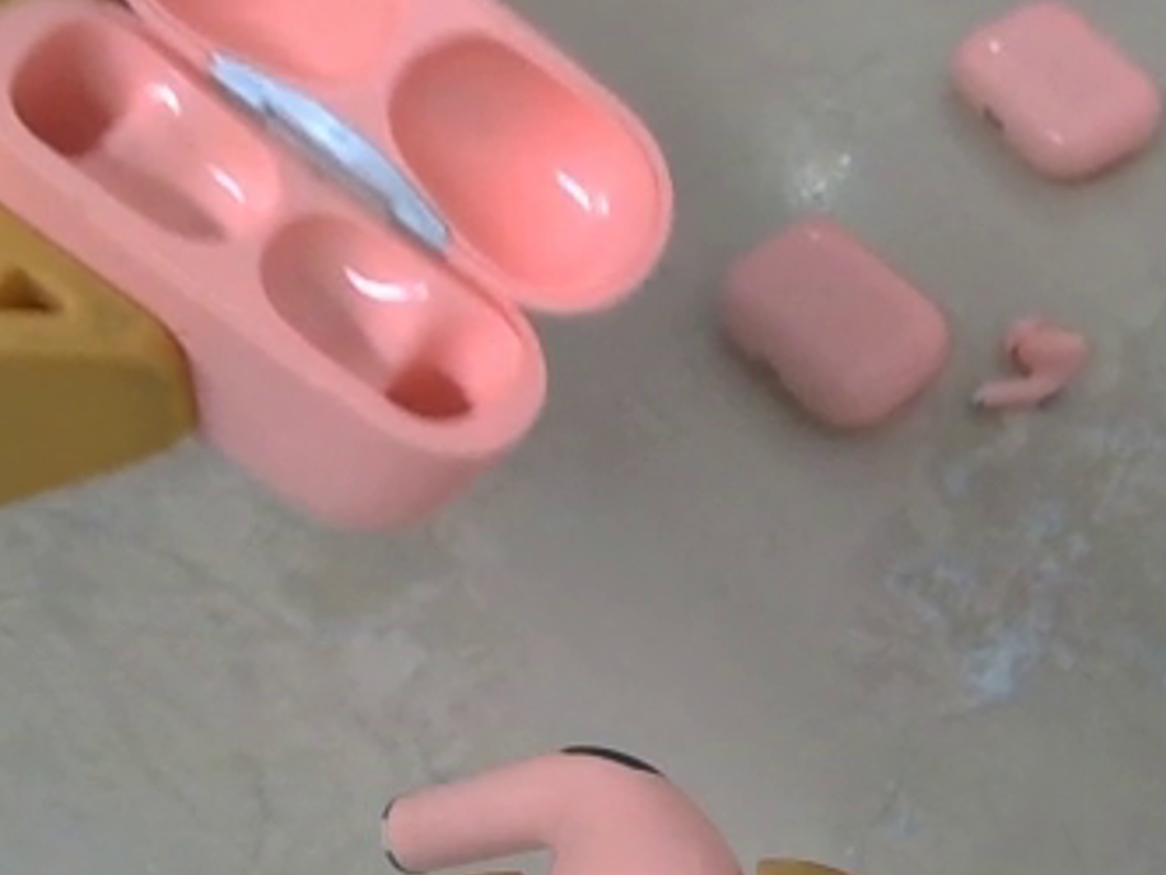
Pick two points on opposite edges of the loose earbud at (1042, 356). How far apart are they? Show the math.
Actual span ≈ 2.4 cm
Opposite edges: (1014, 407), (1058, 328)
Span in the image = √((1058 - 1014)² + (407 - 328)²) = 90 px
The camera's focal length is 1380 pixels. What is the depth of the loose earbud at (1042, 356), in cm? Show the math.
Distance from the camera = focal length · actual span / span in the image = 1380 · 2.4 / 90 = 36.8 cm
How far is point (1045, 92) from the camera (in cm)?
39.9
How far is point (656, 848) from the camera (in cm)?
8.6
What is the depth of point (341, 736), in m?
0.328
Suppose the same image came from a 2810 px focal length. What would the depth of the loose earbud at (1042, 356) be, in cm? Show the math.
Distance from the camera = focal length · actual span / span in the image = 2810 · 2.4 / 90 = 74.9 cm
